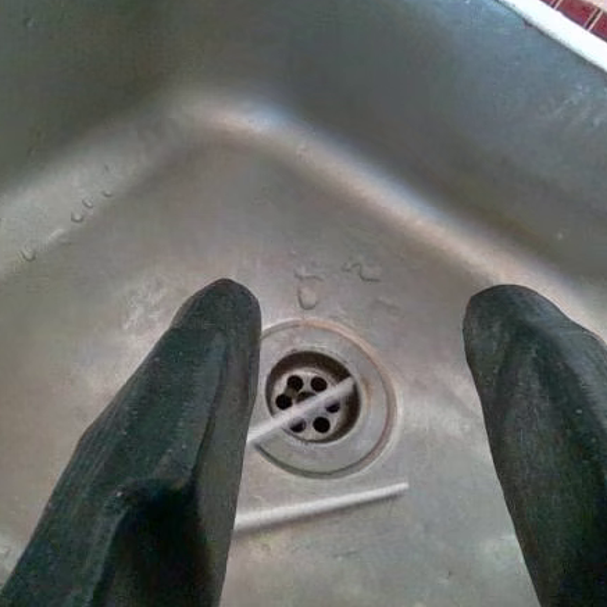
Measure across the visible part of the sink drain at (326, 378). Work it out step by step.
Physical size ≈ 8.4 cm
Endpoints: (316, 476), (333, 325)
Size in pixels = √((333 − 316)² + (476 − 325)²) = 152 px
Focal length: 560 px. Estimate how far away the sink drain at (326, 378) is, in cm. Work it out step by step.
Depth = focal length × physical size / size in pixels = 560 × 8.4 / 152 = 30.9 cm
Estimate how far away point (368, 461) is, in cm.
28.2
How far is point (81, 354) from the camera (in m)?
0.28
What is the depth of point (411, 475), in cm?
28.2
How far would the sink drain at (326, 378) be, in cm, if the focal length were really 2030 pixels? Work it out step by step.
Depth = focal length × physical size / size in pixels = 2030 × 8.4 / 152 = 112.2 cm
